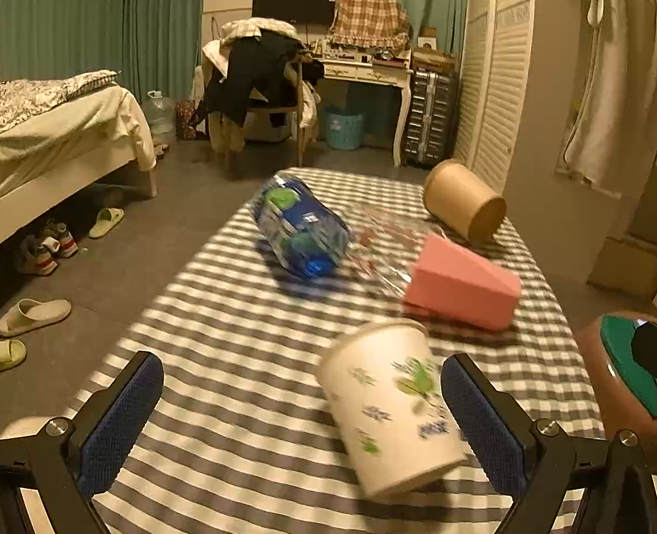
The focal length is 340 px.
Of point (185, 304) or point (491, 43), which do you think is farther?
point (491, 43)

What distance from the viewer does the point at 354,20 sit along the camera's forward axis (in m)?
2.066

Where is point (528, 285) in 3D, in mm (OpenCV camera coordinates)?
(231, 22, 342)

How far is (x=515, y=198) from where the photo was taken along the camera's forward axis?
1202mm

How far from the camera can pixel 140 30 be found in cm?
247.3

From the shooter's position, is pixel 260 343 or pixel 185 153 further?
pixel 185 153

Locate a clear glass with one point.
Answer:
(380, 240)

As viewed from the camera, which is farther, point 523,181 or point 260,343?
point 523,181

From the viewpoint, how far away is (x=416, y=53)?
2.019 metres

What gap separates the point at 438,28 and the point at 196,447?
289.2 cm

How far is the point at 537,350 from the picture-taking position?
258mm

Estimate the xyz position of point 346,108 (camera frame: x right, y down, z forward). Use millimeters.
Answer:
(159, -1271, 2529)

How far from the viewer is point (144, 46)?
2.579 meters

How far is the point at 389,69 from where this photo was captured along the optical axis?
2.016 metres

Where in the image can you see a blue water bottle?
(299, 229)

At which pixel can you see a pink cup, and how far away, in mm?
(460, 287), 260 mm

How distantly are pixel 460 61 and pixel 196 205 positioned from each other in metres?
2.225

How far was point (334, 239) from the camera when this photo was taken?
0.995 ft

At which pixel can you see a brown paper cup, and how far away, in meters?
(462, 207), 0.389 meters

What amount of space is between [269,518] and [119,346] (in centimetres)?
17.1

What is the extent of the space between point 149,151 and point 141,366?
1.675 meters

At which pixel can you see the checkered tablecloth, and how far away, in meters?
(225,356), 0.233 meters
